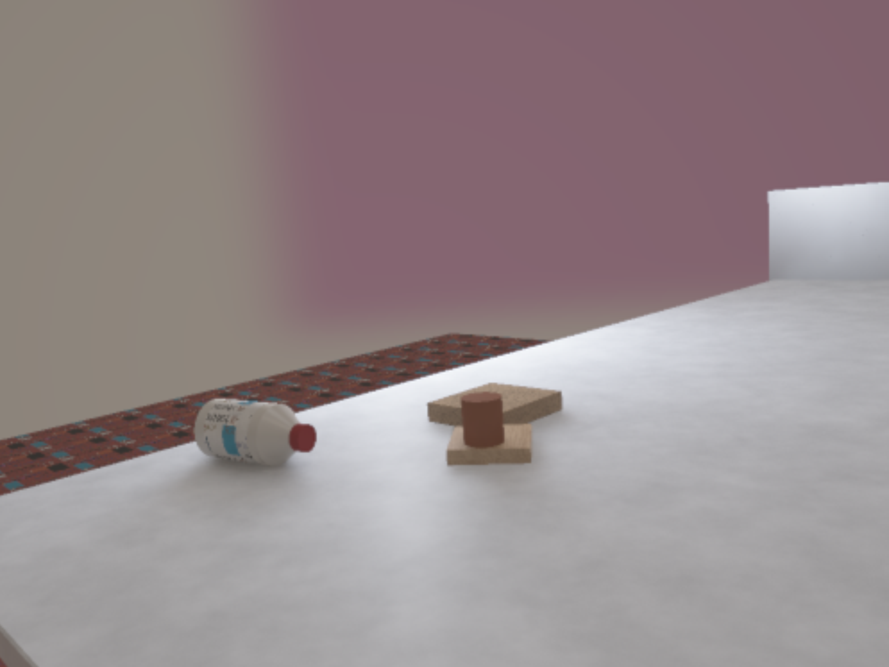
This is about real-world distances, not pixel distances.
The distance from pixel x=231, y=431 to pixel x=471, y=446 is 256 mm.
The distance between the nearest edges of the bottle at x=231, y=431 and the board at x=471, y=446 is 140 mm.
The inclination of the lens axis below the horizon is 9 degrees.
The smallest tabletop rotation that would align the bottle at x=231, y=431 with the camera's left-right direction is 31 degrees.
